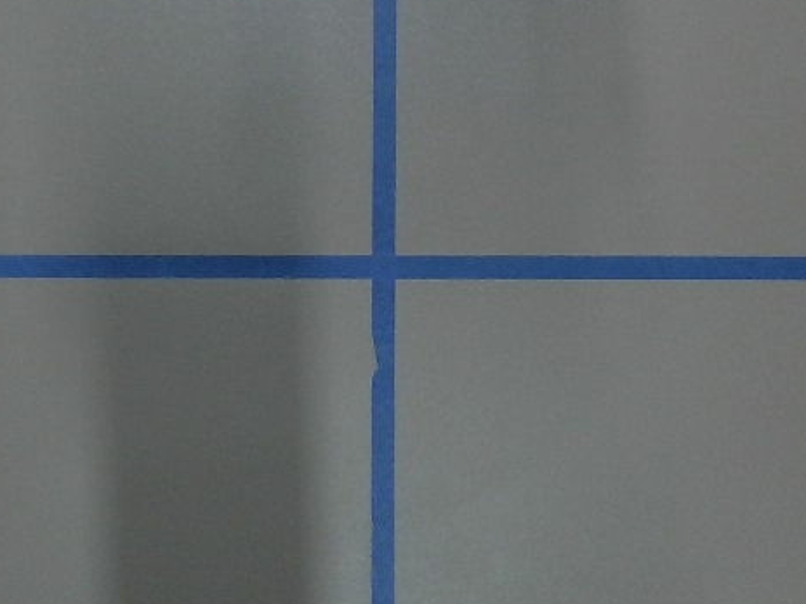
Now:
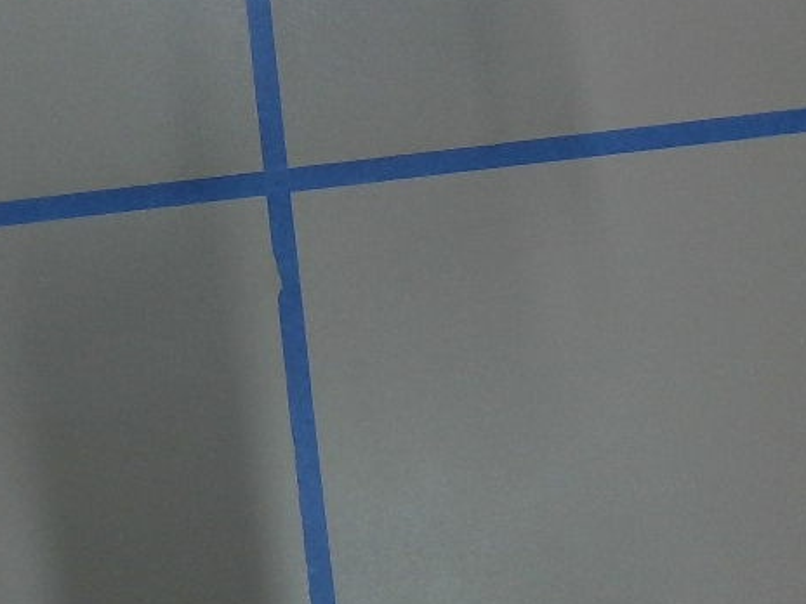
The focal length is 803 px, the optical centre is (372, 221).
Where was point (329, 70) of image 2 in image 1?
[445, 165]
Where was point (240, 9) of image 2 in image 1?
[366, 97]
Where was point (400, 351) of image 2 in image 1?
[483, 444]
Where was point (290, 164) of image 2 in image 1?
[399, 251]
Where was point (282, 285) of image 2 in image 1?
[377, 367]
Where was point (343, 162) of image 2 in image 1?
[448, 255]
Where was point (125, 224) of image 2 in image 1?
[235, 291]
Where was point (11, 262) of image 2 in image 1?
[124, 315]
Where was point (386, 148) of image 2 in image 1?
[492, 246]
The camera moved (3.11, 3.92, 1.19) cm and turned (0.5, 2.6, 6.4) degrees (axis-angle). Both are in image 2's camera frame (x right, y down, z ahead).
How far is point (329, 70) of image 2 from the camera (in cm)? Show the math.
Same point in image 1: (445, 165)
Lens distortion: small
Without the rotation = (445, 165) rotated by (-0.5, -2.6, -6.4) degrees = (402, 166)
Parallax in y = 166 − 70 = 96 px
Pixels from centre = 166 − 221 = -55 px
Depth = (focal length × move down − pixels from centre × move ahead) / parallax = (803 × 3.92 − (-55) × 1.19) / 96 = (3147.76 − (-65.45)) / 96 = 3213.21 / 96 = 33.5 cm
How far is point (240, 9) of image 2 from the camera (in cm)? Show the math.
Same point in image 1: (366, 97)
Lens distortion: small
Without the rotation = (366, 97) rotated by (-0.5, -2.6, -6.4) degrees = (316, 107)
Parallax in y = 107 − 9 = 98 px
Pixels from centre = 107 − 221 = -114 px
Depth = (focal length × move down − pixels from centre × move ahead) / parallax = (803 × 3.92 − (-114) × 1.19) / 98 = (3147.76 − (-135.66)) / 98 = 3283.42 / 98 = 33.5 cm
